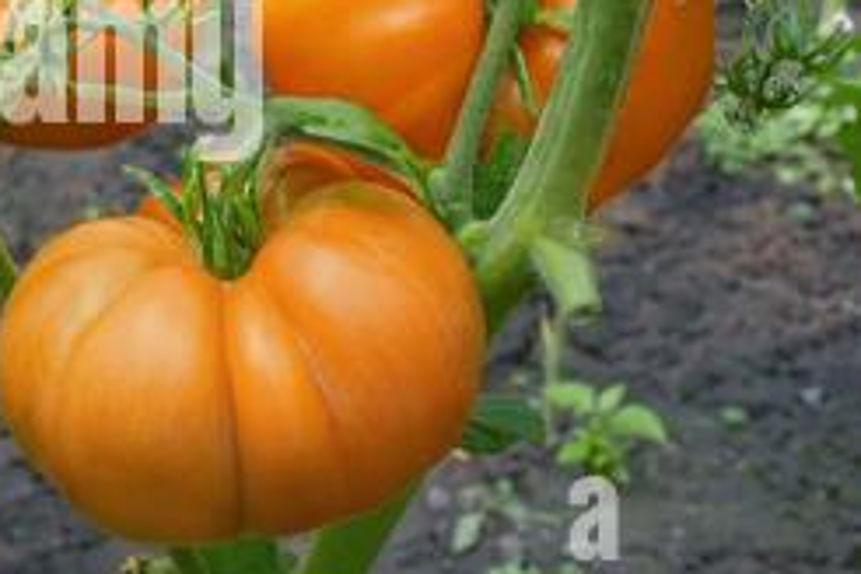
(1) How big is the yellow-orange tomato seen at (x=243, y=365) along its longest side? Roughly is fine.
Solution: 0.11 meters or so.
